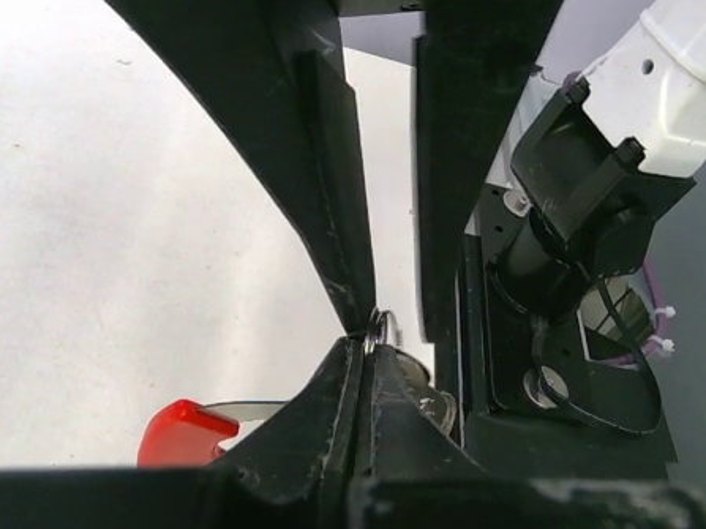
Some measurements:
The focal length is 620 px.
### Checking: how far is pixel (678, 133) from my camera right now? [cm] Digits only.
28.2

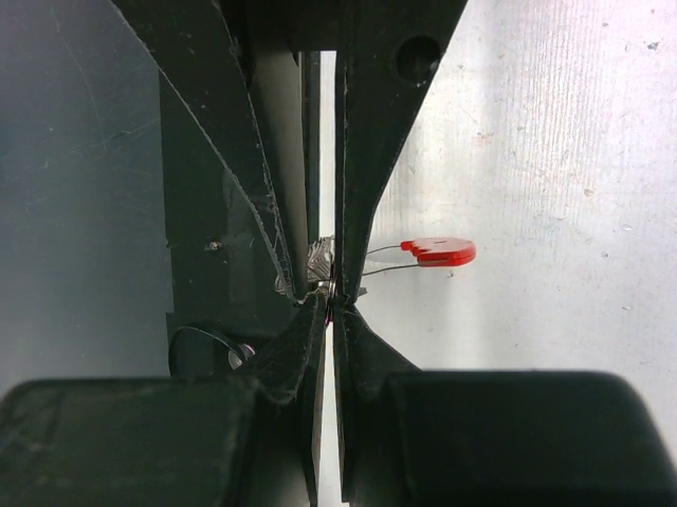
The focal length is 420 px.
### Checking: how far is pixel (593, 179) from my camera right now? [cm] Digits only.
27.3

